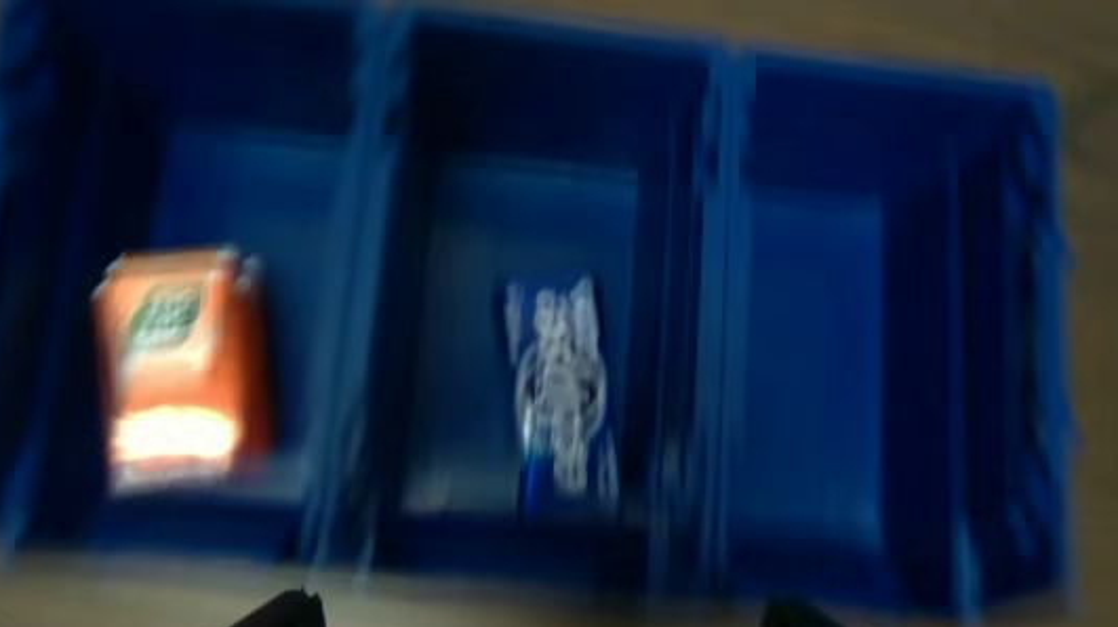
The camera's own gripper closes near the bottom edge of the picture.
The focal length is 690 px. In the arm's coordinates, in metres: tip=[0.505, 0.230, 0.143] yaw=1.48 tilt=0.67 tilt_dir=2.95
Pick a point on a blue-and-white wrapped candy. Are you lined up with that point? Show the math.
Blue-and-white wrapped candy: at (563, 396)
Spot straight below the gripper: (519, 541)
Offset right in the image ≈ 0.013 m
Offset up in the image ≈ 0.049 m
Image right, in the arm's axes = (cos(yaw), sin(yaw)) = (cos(1.48), sin(1.48)) = (0.091, 0.996)
Image up, in the arm's axes = (-sin(yaw), cos(yaw)) = (-0.996, 0.091)
Move = offset right * image right + offset up * image up = 0.013 * (0.091, 0.996) + 0.049 * (-0.996, 0.091) = (-0.048, 0.017) m
Goal = tip + move = (0.505, 0.230) + (-0.048, 0.017) = (0.457, 0.247) m
Length of the move = sqrt((-0.048)^2 + 0.017^2) = 0.051 m
Lined up (within 0.02 m)? 0.051 >= 0.02, so no
